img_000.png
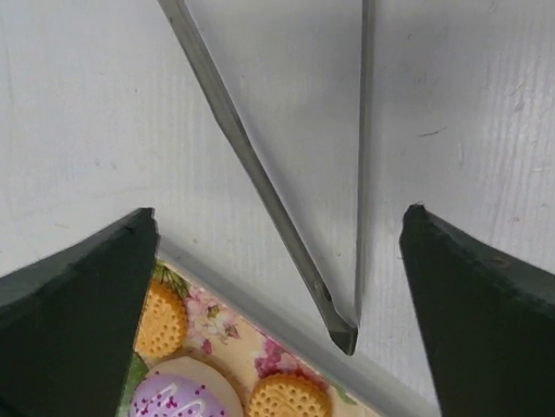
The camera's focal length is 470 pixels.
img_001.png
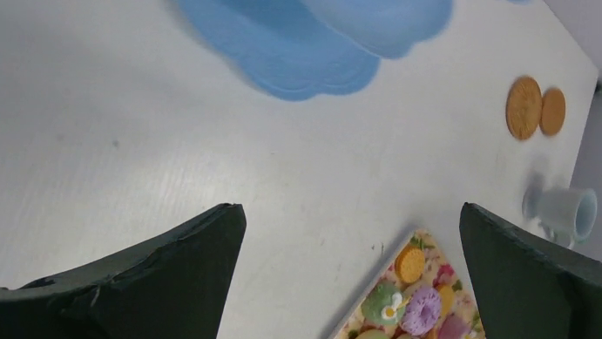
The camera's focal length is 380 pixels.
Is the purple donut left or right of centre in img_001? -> right
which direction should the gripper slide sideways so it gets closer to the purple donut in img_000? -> left
